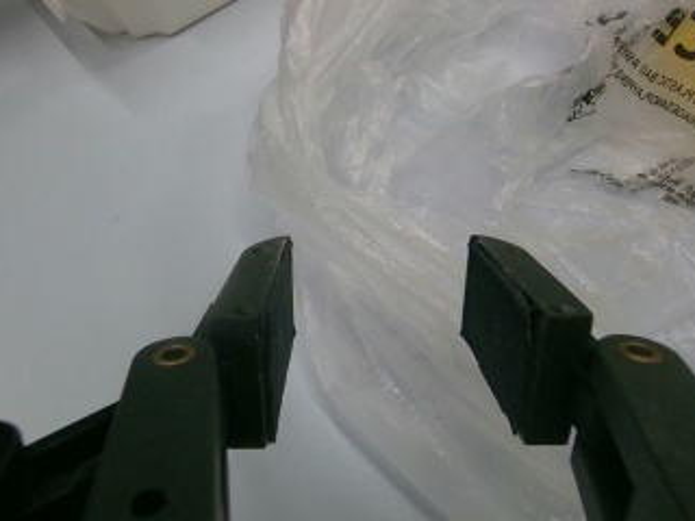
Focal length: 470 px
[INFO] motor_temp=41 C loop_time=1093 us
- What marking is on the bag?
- Black printed text and a yellow patch
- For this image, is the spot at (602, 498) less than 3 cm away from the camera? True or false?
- false
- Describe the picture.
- A black two-jaw gripper is open over a crumpled clear plastic bag on a white surface, with part of an off-white object at the top left.
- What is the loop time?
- 1093 us
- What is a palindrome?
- A palindrome is a word or phrase that reads the same forwards and backwards.
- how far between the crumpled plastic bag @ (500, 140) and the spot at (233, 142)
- 12.4 cm
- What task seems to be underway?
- Probably picking up a plastic bag
